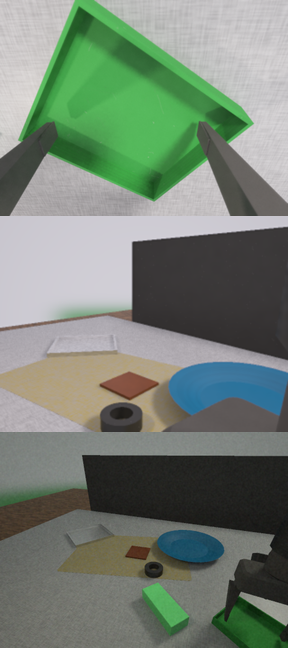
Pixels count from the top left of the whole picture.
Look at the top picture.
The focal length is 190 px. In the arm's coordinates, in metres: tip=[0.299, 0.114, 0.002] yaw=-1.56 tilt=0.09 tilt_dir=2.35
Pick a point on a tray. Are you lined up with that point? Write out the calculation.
Tray: at (127, 105)
Going straight down, the gripper lands at: (128, 121)
Offset right in the picture ≈ -0.001 m
Offset up in the picture ≈ 0.014 m
Picture right, in the arm's axes = (cos(yaw), sin(yaw)) = (cos(-1.56), sin(-1.56)) = (0.011, -1.000)
Picture up, in the arm's axes = (-sin(yaw), cos(yaw)) = (1.000, 0.011)
Move = offset right * picture right + offset up * picture up = -0.001 * (0.011, -1.000) + 0.014 * (1.000, 0.011) = (0.014, 0.001) m
New position = tip + move = (0.299, 0.114) + (0.014, 0.001) = (0.313, 0.115) m
Distance to move = sqrt(0.014^2 + 0.001^2) = 0.014 m
Lined up (within 0.02 m)? 0.014 < 0.02, so yes
